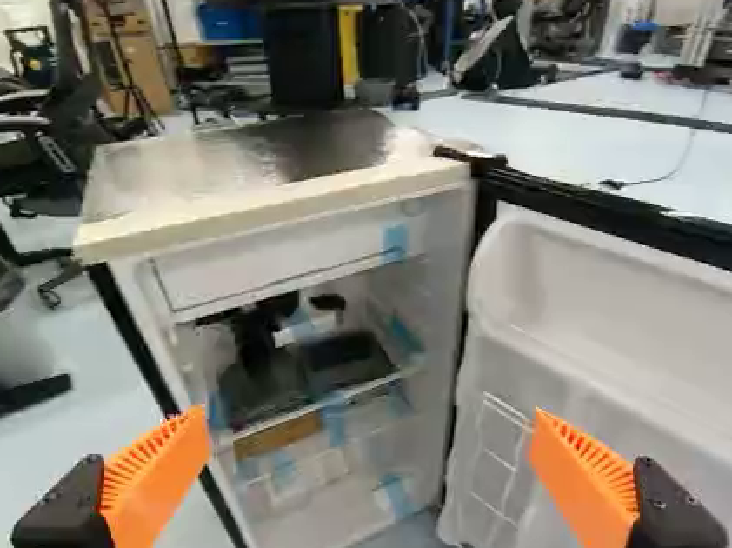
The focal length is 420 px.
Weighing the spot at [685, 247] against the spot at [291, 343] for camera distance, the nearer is the spot at [685, 247].
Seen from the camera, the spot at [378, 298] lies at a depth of 89 cm.
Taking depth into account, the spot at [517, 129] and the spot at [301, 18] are 207 cm apart.
